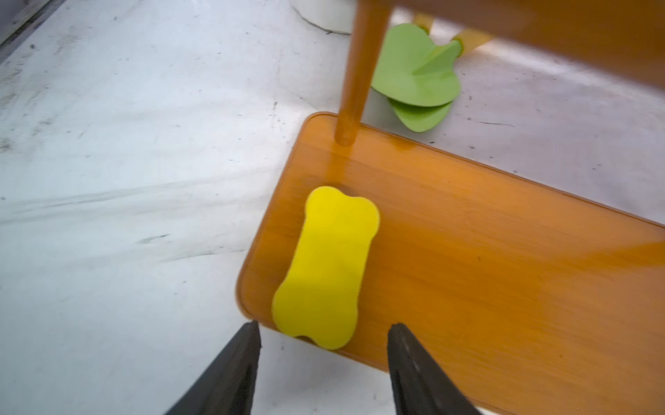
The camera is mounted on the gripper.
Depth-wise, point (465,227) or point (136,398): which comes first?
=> Point (136,398).
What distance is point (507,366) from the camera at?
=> 123 millimetres.
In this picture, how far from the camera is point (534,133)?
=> 192 millimetres.
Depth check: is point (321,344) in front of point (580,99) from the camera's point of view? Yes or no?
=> Yes.
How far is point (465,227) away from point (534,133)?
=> 116 millimetres.
